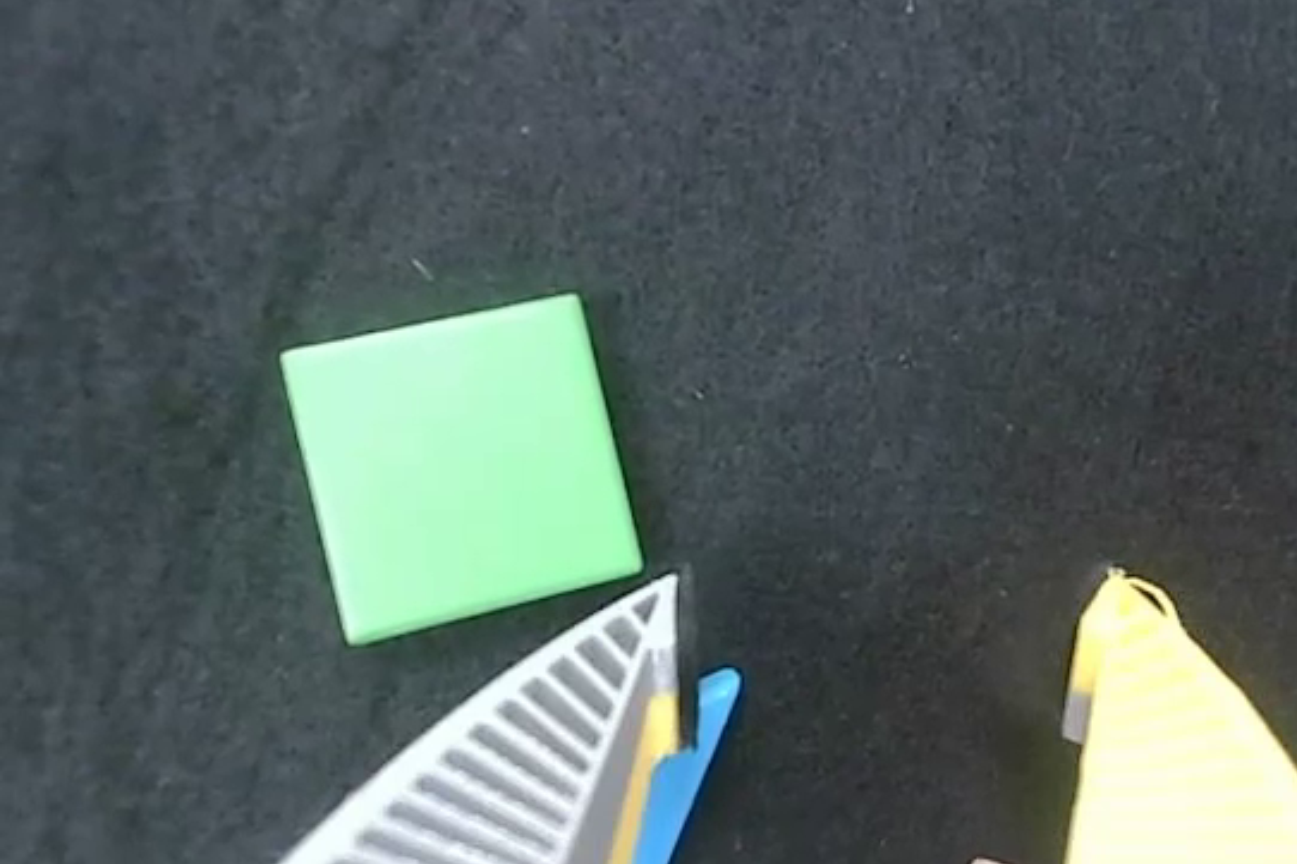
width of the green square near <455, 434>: 34 mm
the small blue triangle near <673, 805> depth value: 130 mm
